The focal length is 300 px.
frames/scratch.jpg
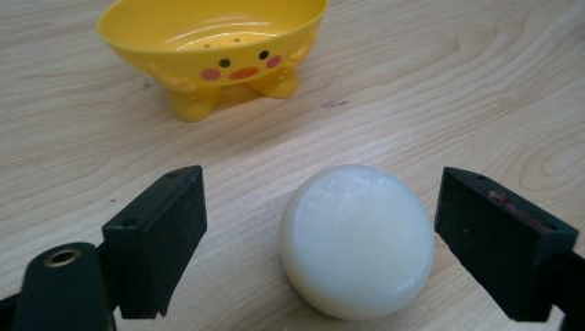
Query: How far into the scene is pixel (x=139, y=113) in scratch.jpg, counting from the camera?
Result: 0.191 m
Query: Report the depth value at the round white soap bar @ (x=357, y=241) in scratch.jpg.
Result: 0.120 m
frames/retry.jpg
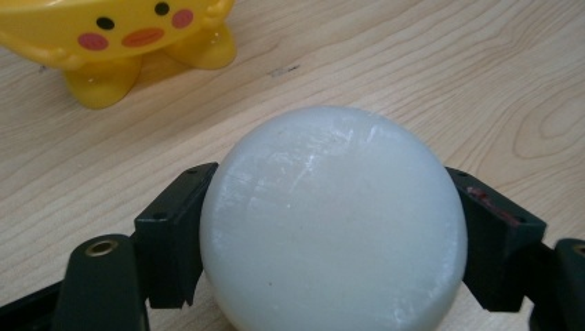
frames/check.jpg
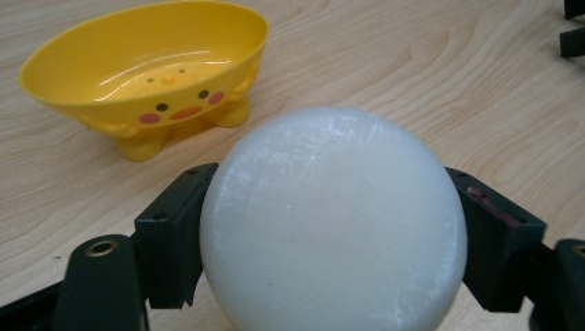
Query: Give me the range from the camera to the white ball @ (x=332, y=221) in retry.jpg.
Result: 0.069 m
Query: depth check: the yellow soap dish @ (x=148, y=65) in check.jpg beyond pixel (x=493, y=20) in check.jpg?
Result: no
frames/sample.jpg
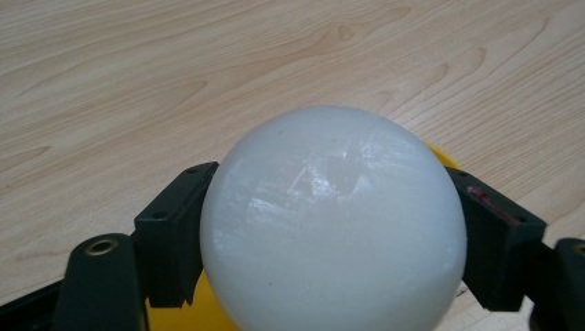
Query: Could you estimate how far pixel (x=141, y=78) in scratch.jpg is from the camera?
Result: 0.208 m
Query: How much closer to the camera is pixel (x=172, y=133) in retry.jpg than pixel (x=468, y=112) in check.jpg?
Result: 0.083 m
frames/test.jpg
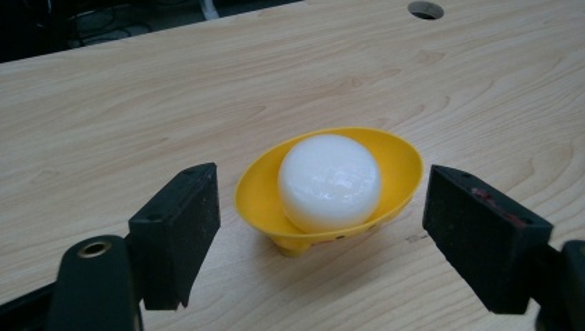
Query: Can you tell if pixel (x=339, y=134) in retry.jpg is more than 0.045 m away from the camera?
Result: yes
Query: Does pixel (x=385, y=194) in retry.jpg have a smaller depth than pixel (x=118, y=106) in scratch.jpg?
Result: yes
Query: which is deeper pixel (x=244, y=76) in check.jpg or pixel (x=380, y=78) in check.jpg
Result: pixel (x=380, y=78) in check.jpg
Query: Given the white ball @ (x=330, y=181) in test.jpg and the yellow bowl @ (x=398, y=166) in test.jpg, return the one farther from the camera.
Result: the yellow bowl
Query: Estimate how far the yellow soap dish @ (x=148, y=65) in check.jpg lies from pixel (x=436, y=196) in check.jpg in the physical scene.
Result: 0.185 m
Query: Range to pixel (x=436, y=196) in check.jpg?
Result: 0.071 m
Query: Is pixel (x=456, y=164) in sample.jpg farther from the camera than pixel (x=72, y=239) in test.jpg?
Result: no
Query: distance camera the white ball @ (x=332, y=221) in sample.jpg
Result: 0.068 m
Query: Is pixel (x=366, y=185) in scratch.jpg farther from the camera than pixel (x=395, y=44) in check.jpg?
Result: no
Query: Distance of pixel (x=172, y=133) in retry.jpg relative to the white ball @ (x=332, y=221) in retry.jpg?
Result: 0.106 m
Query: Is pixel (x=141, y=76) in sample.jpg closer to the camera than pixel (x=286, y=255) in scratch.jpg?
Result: no
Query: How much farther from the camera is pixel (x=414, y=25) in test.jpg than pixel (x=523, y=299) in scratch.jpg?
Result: 0.328 m
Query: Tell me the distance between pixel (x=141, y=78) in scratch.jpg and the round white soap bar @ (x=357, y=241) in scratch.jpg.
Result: 0.183 m
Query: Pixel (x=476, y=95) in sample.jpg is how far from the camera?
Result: 0.194 m
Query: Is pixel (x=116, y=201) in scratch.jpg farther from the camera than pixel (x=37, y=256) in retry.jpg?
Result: yes
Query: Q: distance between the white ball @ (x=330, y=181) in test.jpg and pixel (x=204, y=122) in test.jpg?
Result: 0.161 m
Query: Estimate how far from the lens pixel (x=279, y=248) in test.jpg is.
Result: 0.219 m
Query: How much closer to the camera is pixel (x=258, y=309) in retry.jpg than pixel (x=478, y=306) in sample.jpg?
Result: 0.078 m
